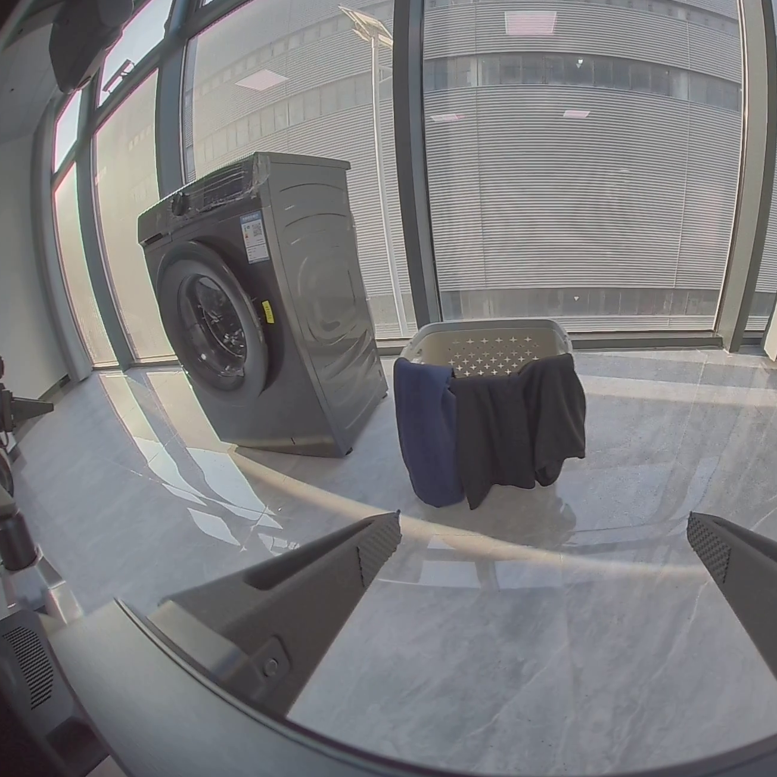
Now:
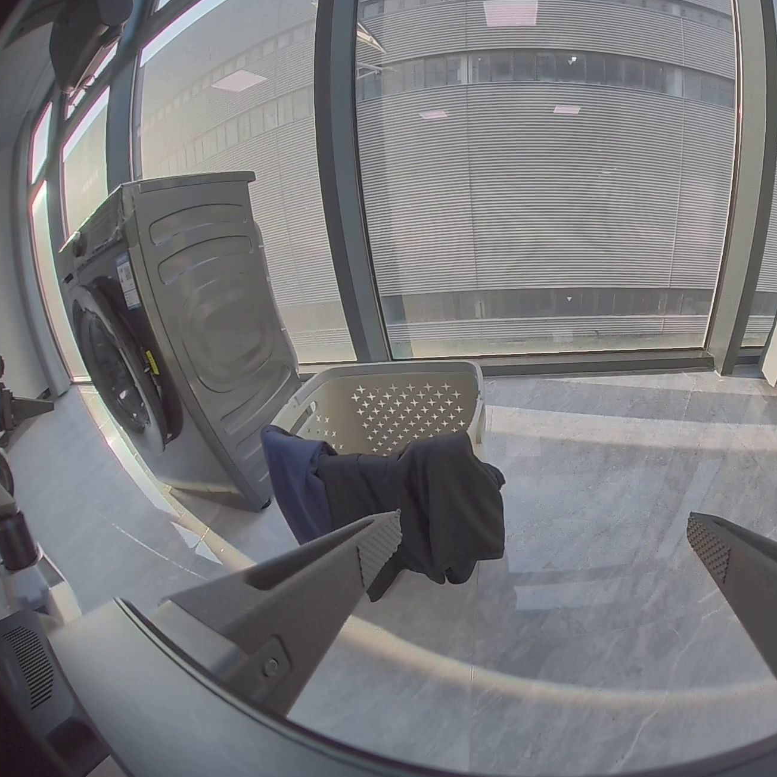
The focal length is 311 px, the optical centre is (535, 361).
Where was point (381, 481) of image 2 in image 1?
[504, 393]
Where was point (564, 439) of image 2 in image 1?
[605, 395]
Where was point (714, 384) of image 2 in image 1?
[724, 358]
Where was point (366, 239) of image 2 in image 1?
[428, 226]
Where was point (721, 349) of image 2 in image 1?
[728, 330]
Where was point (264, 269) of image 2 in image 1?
[355, 246]
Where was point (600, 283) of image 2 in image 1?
[627, 272]
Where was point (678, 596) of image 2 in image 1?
[710, 500]
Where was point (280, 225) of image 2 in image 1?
hidden
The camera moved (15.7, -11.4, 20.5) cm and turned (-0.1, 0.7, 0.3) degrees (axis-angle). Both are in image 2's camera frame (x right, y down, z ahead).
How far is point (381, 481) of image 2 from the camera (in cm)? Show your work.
In image 1: (504, 393)
Lens distortion: too large to triangulate
Estimated depth ≈ 41.3 cm
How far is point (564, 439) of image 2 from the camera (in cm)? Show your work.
In image 1: (605, 395)
Lens distortion: small
With the camera's turn undone = (605, 395) rotated by (0.1, -0.7, -0.3) degrees = (601, 394)
Shift in y = 394 - 439 = -45 px
Pixels from centre = 394 - 361 = 33 px
Depth = (focal length · move down - pixels from centre · move ahead) / shift = (311 · (-11.4) - 33 · 20.5) / (-45) = (-3545.4 - 676.5) / (-45) = -4221.9 / (-45) = 93.8 cm
